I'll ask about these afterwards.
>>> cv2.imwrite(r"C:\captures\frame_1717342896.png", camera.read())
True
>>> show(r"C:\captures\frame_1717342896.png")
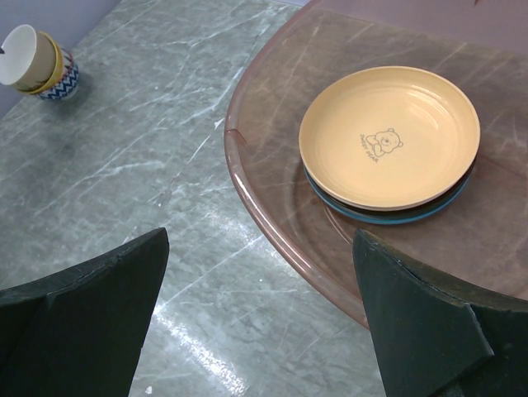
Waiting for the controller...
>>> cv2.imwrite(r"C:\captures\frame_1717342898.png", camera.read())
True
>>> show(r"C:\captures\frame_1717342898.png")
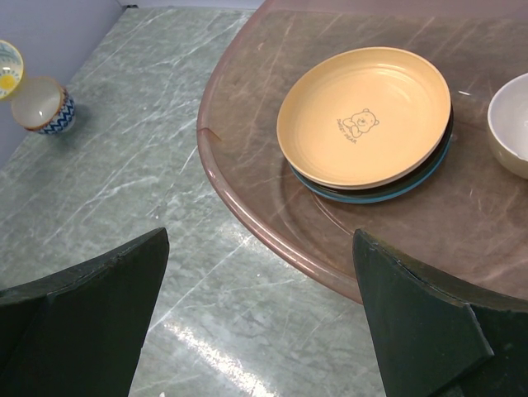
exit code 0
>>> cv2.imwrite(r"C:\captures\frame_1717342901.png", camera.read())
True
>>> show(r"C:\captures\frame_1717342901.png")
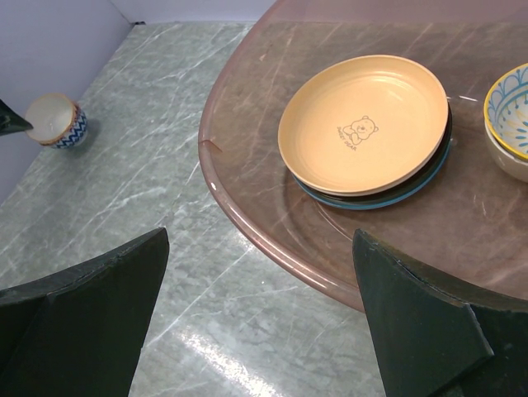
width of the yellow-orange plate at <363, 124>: 19.5 centimeters
